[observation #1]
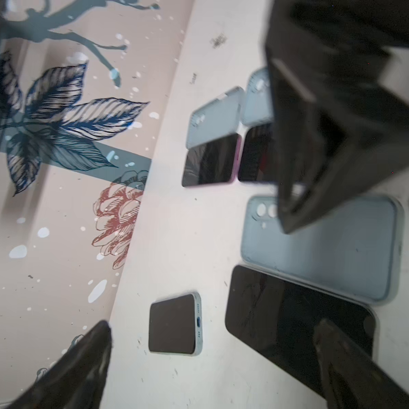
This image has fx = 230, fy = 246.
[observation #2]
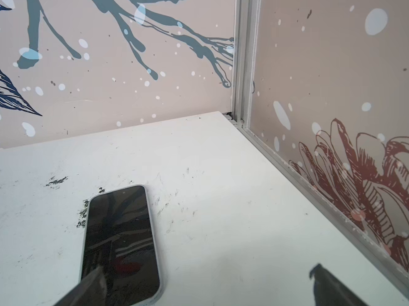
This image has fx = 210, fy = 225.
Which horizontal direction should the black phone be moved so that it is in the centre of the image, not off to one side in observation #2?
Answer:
right
